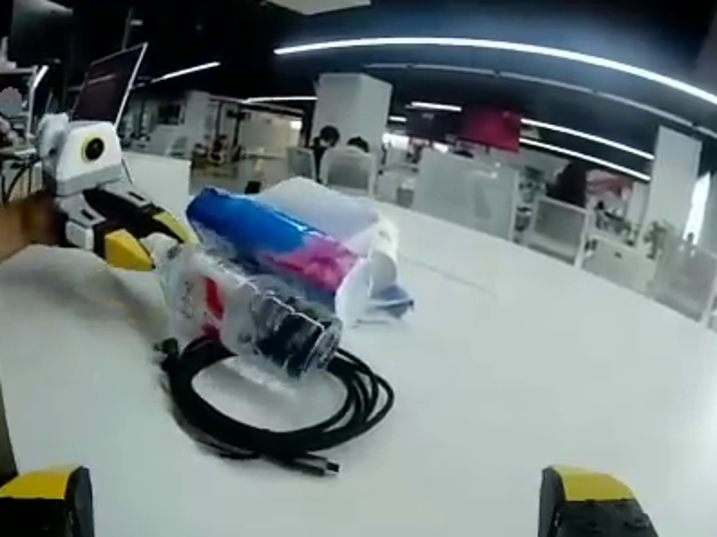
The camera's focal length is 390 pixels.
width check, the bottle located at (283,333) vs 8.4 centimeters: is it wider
no

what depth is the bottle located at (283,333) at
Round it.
9 inches

